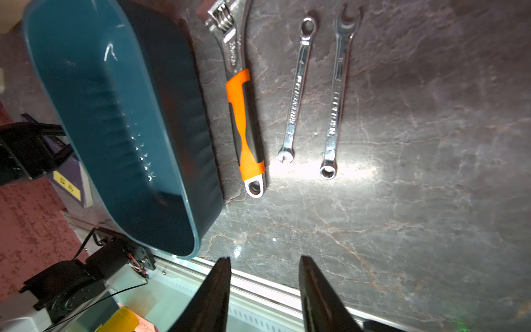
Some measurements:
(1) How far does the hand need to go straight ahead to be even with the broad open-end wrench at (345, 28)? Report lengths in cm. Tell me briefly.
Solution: 9.0 centimetres ahead.
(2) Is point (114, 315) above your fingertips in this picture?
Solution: No.
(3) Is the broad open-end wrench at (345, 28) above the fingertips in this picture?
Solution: Yes.
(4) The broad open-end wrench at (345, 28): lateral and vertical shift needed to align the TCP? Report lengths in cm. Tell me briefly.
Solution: Just 5.6 centimetres right and 10.8 centimetres up.
